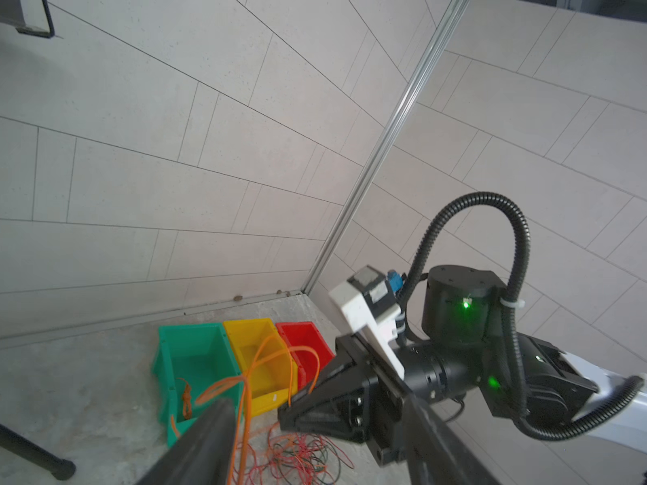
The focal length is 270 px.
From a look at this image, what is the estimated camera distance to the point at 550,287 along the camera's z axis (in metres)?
0.609

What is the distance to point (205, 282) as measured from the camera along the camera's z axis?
0.672 meters

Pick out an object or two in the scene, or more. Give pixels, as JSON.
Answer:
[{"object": "orange cable", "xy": [303, 348]}]

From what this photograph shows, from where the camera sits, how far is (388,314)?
21.9 cm

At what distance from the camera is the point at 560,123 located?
1.990 ft

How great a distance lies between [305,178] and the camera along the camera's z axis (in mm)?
708

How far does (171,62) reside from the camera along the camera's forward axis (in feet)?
1.312

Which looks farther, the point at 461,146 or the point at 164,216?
the point at 461,146

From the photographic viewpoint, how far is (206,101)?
18.00 inches

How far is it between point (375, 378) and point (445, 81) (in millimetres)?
776

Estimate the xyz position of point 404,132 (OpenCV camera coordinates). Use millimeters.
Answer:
(235, -299, 805)

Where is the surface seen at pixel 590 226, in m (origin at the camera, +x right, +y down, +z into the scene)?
(0.558, -0.031, 0.574)

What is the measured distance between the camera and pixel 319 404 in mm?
225

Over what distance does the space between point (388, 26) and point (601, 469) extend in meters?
0.987

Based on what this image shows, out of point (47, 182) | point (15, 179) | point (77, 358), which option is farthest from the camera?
point (77, 358)

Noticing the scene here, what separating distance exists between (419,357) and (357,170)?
661 mm

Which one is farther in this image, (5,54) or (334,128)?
(334,128)

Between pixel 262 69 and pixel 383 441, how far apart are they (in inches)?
21.31
